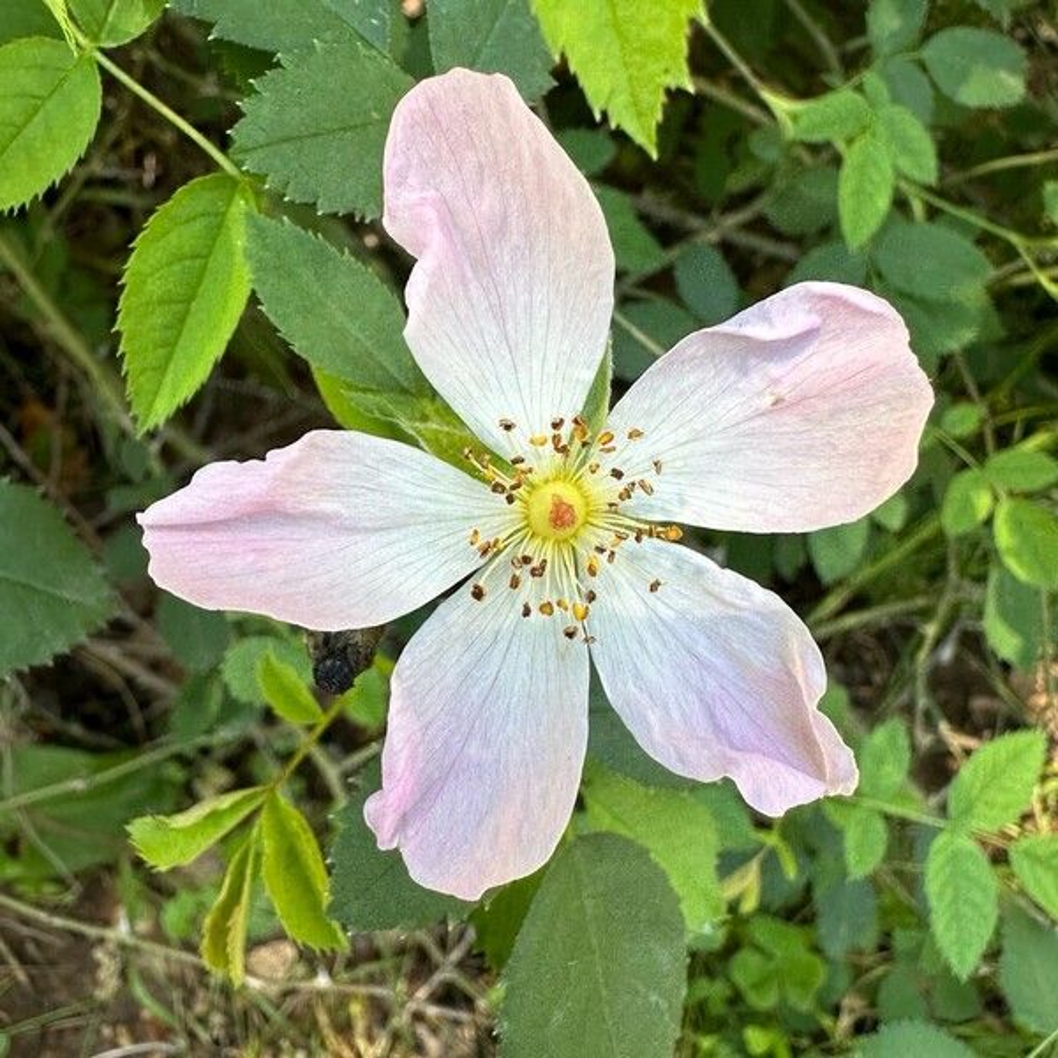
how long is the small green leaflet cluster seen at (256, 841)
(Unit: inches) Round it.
1 inch

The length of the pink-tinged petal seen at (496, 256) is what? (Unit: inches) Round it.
1 inch

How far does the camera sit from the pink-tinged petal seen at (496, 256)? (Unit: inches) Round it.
5 inches

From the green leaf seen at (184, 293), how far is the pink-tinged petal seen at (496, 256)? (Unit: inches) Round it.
1 inch

